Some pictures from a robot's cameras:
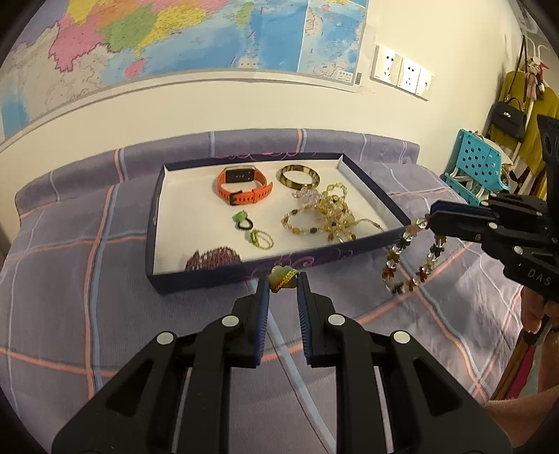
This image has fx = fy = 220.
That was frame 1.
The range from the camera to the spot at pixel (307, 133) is 389 mm.
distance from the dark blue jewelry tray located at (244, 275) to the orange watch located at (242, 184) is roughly 150 mm
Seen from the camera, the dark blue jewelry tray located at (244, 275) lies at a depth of 182 mm.
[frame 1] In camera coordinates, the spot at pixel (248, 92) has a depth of 314 mm.
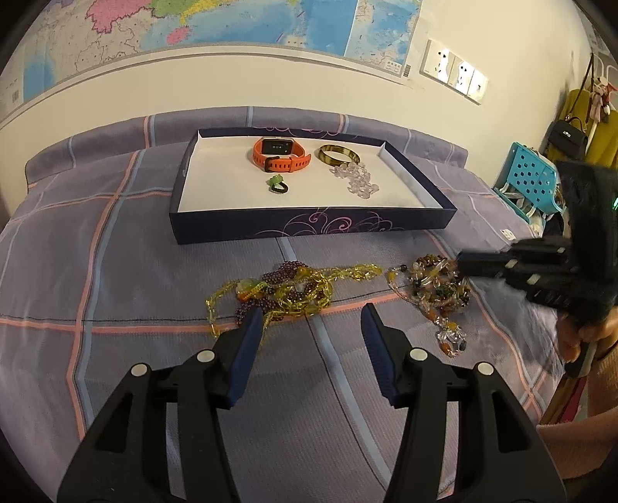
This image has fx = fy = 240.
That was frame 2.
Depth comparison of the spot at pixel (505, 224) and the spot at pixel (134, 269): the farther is the spot at pixel (505, 224).
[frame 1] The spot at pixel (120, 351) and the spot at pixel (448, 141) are 1023 mm apart.
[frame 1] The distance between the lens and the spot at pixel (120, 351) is 115 mm.
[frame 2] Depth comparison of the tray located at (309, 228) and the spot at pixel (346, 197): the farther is the spot at pixel (346, 197).
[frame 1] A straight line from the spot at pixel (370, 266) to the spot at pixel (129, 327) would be 246 mm long.
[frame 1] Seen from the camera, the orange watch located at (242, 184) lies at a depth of 292 mm.
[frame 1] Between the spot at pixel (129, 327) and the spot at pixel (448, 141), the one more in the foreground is the spot at pixel (129, 327).
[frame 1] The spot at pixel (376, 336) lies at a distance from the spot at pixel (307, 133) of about 388 mm.
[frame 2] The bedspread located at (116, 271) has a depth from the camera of 136 mm.
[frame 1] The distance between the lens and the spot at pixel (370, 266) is 220 mm.
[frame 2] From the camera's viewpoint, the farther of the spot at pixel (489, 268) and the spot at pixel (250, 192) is the spot at pixel (250, 192).
